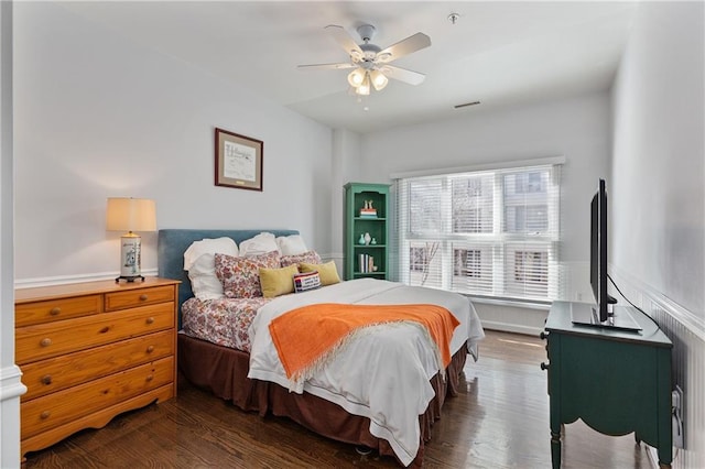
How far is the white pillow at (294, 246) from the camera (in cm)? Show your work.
Edges: (277, 244), (306, 244)
Physical size: about 32.6 cm
Size in the image = 306 - 277 = 29 px
Focal length: about 350 px
Distance from the camera = focal length * physical size / size in the image = 350 * 32.6 / 29 = 393.4 cm
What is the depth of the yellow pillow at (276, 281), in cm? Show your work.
Edges: (258, 273), (297, 273)
Physical size: about 33.4 cm
Size in the image = 297 - 258 = 39 px
Distance from the camera = focal length * physical size / size in the image = 350 * 33.4 / 39 = 299.7 cm
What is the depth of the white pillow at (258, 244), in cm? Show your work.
Edges: (238, 247), (276, 239)
Physical size: about 39.0 cm
Size in the image = sqrt((276 - 238)^2 + (247 - 239)^2) = 39 px
Distance from the camera = focal length * physical size / size in the image = 350 * 39.0 / 39 = 350.0 cm
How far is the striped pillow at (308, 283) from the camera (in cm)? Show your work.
Edges: (293, 284), (320, 278)
Physical size: about 24.8 cm
Size in the image = sqrt((320 - 293)^2 + (284 - 278)^2) = 28 px
Distance from the camera = focal length * physical size / size in the image = 350 * 24.8 / 28 = 310.0 cm
